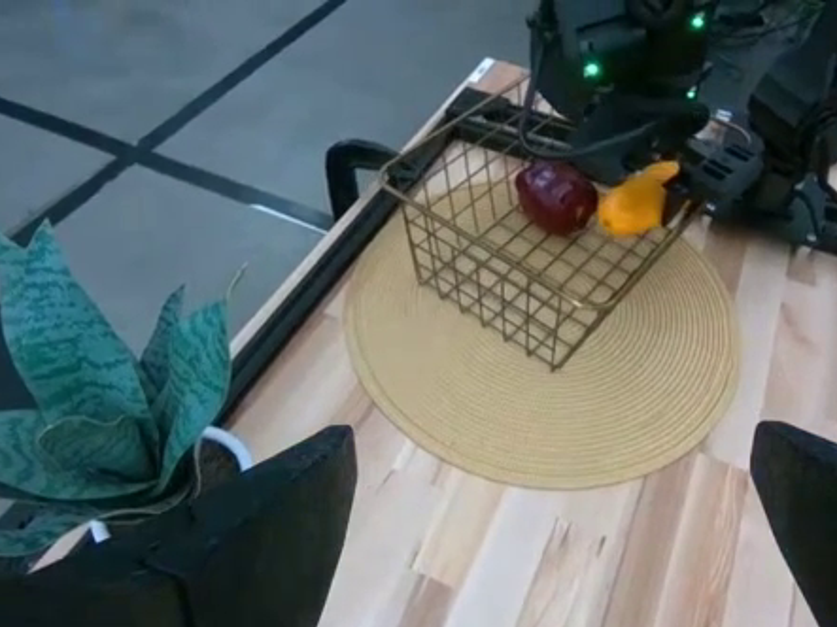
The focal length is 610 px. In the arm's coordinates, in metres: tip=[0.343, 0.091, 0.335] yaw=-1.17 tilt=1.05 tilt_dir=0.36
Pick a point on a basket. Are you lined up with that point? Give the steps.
Basket: at (512, 284)
Spot straight below the gripper: below the picture
Offset right in the picture ≈ 0.022 m
Offset up in the picture ≈ 0.336 m
Picture right, in the arm's axes = (cos(yaw), sin(yaw)) = (cos(-1.17), sin(-1.17)) = (0.390, -0.921)
Picture up, in the arm's axes = (-sin(yaw), cos(yaw)) = (0.921, 0.390)
Move = offset right × picture right + offset up × picture up = 0.022 × (0.390, -0.921) + 0.336 × (0.921, 0.390) = (0.318, 0.111) m
New position = tip + move = (0.343, 0.091) + (0.318, 0.111) = (0.661, 0.202) m
Distance to move = √(0.318² + 0.111²) = 0.337 m
Lined up (within 0.02 m)? 0.337 ≥ 0.02, so no
